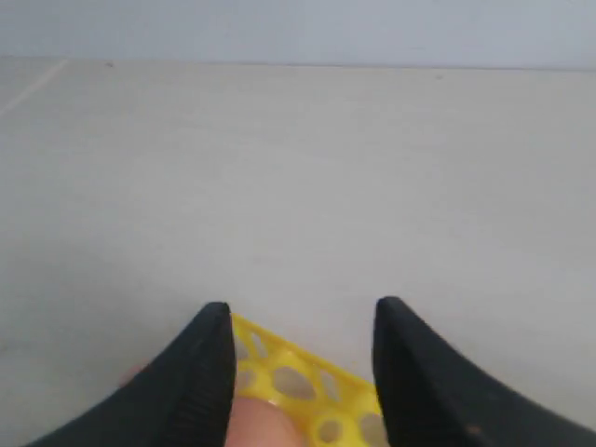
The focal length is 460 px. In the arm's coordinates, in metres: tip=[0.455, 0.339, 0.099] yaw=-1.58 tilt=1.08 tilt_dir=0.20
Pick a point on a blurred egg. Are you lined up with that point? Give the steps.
Blurred egg: pixel (265, 423)
Going straight down, the gripper lands at: (379, 432)
Error right in the picture ~ -0.036 m
Error up in the picture ~ -0.002 m
Picture right, in the arm's axes = (cos(yaw), sin(yaw)) = (cos(-1.58), sin(-1.58)) = (-0.009, -1.000)
Picture up, in the arm's axes = (-sin(yaw), cos(yaw)) = (1.000, -0.009)
Move = error right * picture right + error up * picture up = -0.036 * (-0.009, -1.000) + (-0.002) * (1.000, -0.009) = (-0.002, 0.036) m
New position = tip + move = (0.455, 0.339) + (-0.002, 0.036) = (0.453, 0.375) m
Length of the move = sqrt((-0.002)**2 + 0.036**2) = 0.036 m
Lined up (within 0.02 m)? 0.036 >= 0.02, so no
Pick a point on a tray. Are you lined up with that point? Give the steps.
Tray: pixel (307, 377)
Going straight down, the gripper lands at: (379, 432)
Error right in the picture ~ -0.033 m
Error up in the picture ~ 0.028 m
Picture right, in the arm's axes = (cos(yaw), sin(yaw)) = (cos(-1.58), sin(-1.58)) = (-0.009, -1.000)
Picture up, in the arm's axes = (-sin(yaw), cos(yaw)) = (1.000, -0.009)
Move = error right * picture right + error up * picture up = -0.033 * (-0.009, -1.000) + 0.028 * (1.000, -0.009) = (0.028, 0.033) m
New position = tip + move = (0.455, 0.339) + (0.028, 0.033) = (0.483, 0.372) m
Length of the move = sqrt(0.028**2 + 0.033**2) = 0.043 m
Lined up (within 0.02 m)? 0.043 >= 0.02, so no
